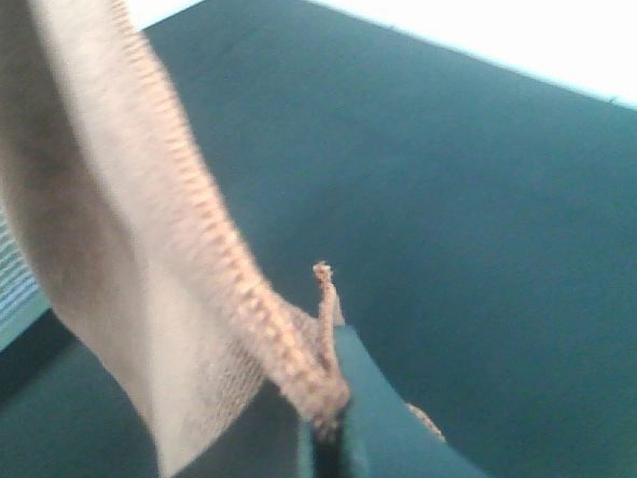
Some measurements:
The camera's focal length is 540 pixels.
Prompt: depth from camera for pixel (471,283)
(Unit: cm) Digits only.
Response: 56.6

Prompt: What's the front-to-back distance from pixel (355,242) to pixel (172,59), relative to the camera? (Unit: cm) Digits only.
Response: 21.8

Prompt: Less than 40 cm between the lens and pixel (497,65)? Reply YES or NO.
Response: NO

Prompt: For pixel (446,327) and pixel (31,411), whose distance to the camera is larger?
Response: pixel (446,327)

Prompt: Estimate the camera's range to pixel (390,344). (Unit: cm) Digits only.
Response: 51.0

